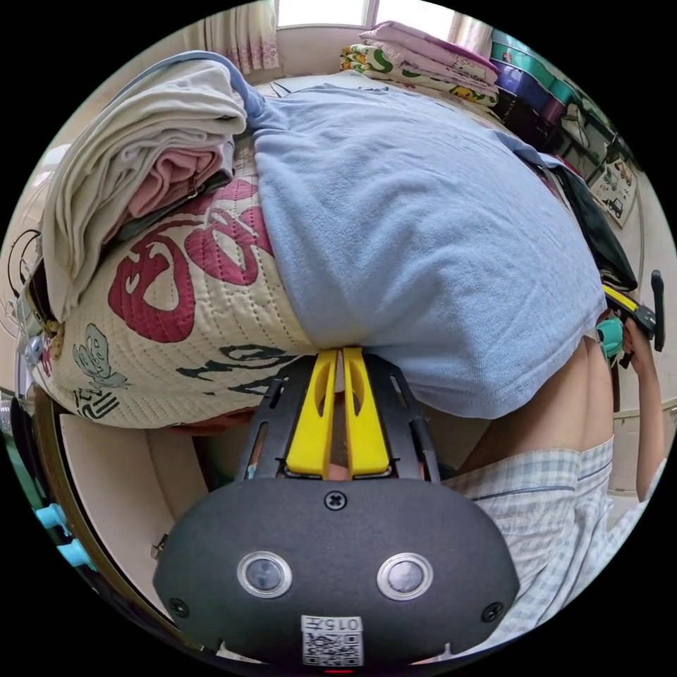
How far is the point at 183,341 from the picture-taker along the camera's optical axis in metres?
0.118

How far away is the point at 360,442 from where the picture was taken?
0.069 m

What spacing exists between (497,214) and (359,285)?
183 mm

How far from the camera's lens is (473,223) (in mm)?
130

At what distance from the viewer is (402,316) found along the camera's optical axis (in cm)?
12.2

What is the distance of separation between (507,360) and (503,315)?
32 millimetres

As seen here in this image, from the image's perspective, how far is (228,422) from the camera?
0.288 meters

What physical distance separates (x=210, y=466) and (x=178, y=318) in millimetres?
555

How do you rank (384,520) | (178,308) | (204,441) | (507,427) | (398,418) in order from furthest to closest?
(204,441) > (507,427) > (178,308) > (398,418) > (384,520)

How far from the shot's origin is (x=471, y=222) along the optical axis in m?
0.130

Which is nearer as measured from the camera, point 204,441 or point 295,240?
point 295,240

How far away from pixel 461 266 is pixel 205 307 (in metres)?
0.179

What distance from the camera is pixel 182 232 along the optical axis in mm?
124

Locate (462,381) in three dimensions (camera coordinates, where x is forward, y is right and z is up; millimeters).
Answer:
(109, 77, -23)

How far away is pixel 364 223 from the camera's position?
0.407 ft

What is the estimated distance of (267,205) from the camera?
123 millimetres

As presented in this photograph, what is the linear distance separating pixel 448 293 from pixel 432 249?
0.113ft

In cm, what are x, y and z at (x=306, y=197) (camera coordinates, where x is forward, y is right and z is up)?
(12.5, -2.6, 11.2)

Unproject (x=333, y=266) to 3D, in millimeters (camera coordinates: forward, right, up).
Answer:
(119, -4, 49)

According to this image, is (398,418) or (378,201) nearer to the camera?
(398,418)

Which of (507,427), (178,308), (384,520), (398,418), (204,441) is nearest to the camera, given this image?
(384,520)

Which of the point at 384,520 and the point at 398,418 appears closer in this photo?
the point at 384,520

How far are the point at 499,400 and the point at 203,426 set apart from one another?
43.4cm
